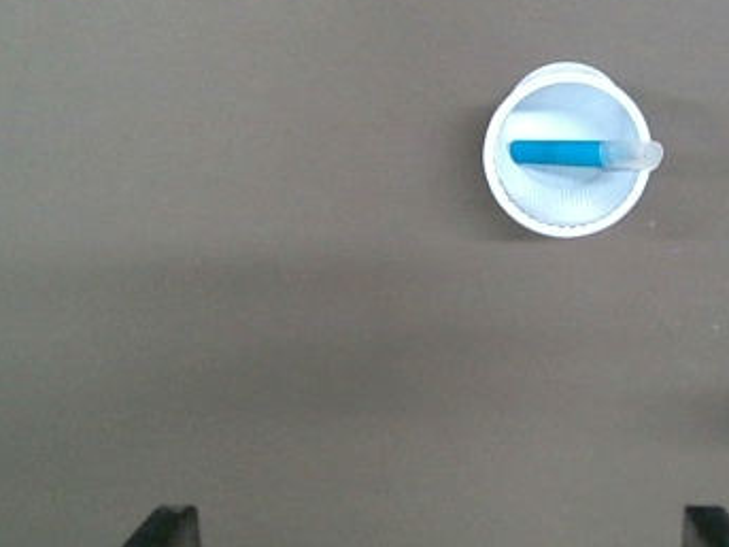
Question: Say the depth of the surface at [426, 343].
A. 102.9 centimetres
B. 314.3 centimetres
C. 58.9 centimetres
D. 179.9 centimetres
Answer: C. 58.9 centimetres

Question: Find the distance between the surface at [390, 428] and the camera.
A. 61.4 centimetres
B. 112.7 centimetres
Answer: A. 61.4 centimetres

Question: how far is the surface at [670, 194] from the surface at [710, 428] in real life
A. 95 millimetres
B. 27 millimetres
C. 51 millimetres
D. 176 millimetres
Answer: D. 176 millimetres

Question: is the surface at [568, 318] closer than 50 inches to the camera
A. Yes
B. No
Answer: A. Yes

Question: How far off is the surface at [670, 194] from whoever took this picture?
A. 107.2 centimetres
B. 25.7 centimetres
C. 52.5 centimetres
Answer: C. 52.5 centimetres

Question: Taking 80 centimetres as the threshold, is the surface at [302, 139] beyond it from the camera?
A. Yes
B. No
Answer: B. No

